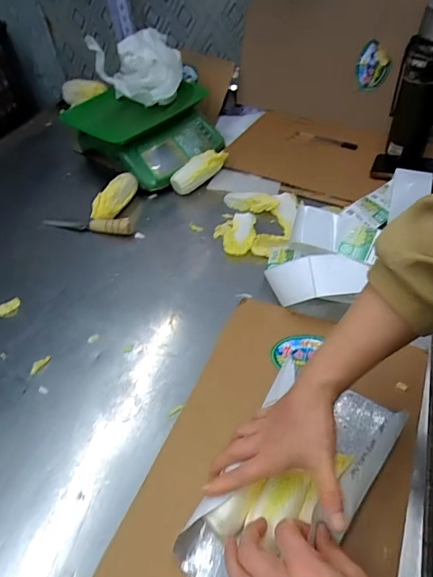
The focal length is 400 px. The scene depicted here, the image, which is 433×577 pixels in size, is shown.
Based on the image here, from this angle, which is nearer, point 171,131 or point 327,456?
point 327,456

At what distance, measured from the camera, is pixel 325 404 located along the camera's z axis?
0.346 metres

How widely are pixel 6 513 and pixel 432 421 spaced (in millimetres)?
503

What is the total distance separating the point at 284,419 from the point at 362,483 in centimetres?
10.2

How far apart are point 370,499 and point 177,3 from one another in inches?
43.63

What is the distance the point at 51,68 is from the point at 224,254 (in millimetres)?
956

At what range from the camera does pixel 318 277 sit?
54.6cm

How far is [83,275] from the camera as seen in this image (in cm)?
68.6

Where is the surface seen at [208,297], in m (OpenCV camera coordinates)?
(-0.013, 0.015, 0.650)

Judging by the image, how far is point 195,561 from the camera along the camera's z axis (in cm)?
39.7

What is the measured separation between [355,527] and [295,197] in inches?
22.03

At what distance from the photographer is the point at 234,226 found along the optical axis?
2.409 feet

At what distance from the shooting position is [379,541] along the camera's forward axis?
0.391 m

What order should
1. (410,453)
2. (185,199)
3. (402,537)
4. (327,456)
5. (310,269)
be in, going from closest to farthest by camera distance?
1. (327,456)
2. (402,537)
3. (410,453)
4. (310,269)
5. (185,199)

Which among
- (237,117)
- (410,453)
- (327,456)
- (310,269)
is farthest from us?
(237,117)

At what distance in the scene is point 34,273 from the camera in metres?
0.692

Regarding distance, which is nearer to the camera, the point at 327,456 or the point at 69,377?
the point at 327,456

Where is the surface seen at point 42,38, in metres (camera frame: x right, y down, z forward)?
(-0.501, -0.723, 1.154)

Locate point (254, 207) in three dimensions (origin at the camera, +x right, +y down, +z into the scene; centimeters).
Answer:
(7.2, -15.5, 75.9)

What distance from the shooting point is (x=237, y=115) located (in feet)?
3.345

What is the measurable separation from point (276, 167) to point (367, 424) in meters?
0.651

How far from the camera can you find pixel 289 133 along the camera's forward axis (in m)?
0.923

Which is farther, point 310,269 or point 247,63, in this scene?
point 247,63
